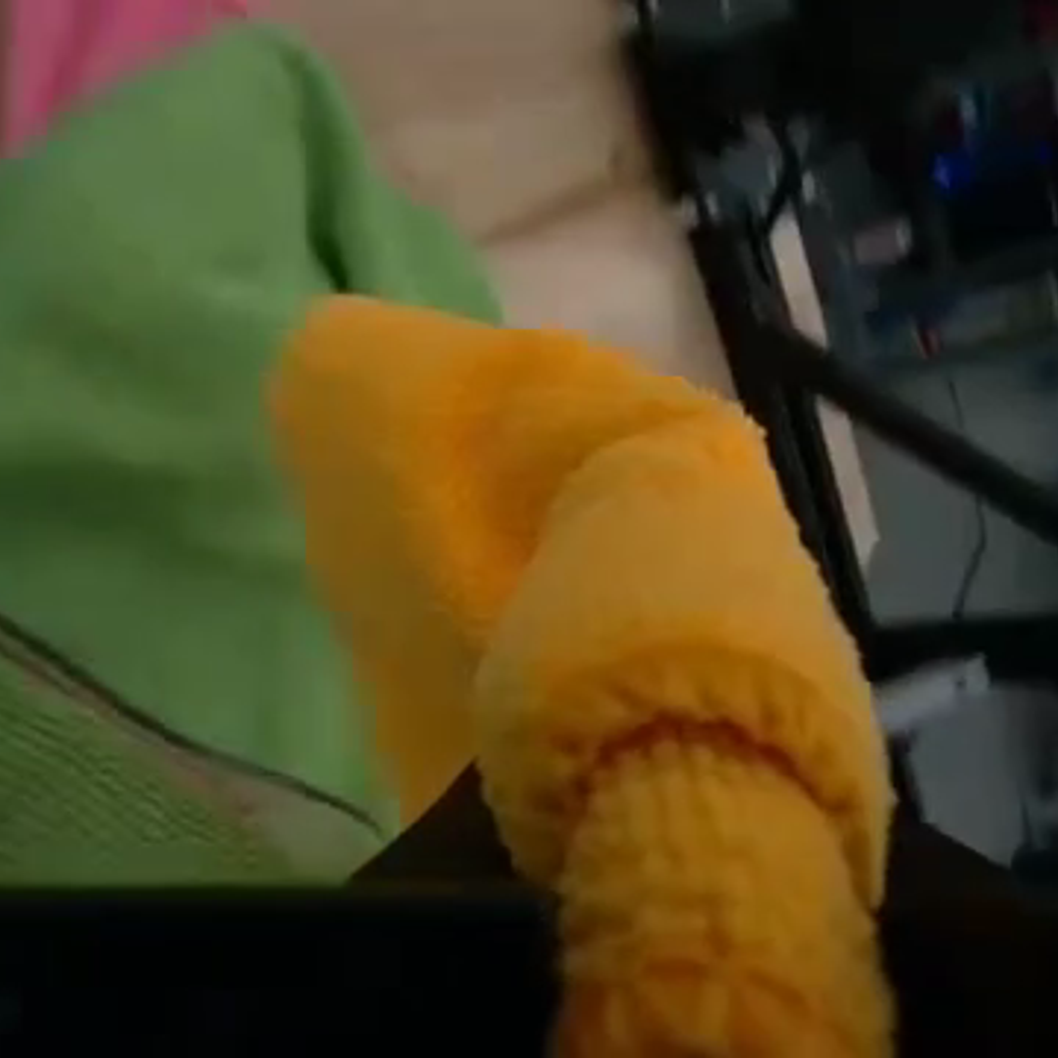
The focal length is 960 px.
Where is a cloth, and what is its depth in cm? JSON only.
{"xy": [22, 409], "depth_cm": 22.1}
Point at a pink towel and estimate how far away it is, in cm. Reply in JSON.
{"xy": [80, 42], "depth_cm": 23.8}
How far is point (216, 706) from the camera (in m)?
0.273
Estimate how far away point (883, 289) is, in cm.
292.6
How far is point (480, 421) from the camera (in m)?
0.124
